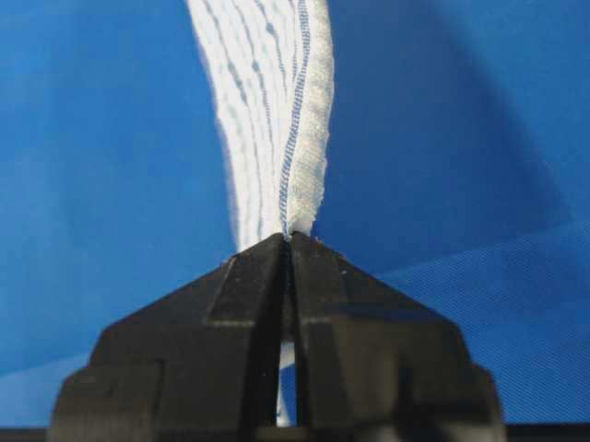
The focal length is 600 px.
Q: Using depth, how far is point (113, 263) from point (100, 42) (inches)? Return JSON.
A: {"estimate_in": 7.2}
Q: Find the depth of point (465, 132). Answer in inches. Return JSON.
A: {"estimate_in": 13.1}
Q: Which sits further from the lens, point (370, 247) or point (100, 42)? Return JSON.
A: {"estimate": "point (100, 42)"}
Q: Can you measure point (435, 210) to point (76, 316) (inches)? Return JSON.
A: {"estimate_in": 7.9}
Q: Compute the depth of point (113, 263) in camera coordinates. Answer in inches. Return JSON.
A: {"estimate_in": 13.3}
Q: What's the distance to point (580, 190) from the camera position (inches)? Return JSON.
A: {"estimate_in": 12.0}
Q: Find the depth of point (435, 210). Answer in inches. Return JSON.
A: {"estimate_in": 12.4}
